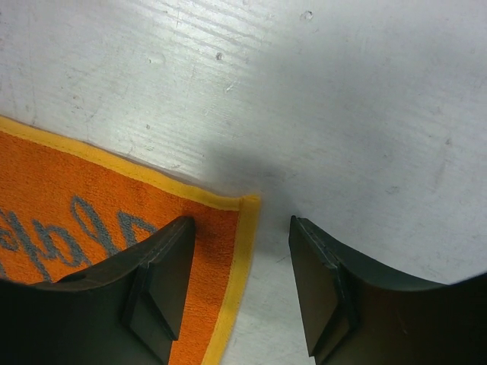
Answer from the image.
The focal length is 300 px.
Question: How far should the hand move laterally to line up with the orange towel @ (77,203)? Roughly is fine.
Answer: 8 cm left, more or less.

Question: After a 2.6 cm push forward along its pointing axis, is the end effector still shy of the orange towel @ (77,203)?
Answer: no

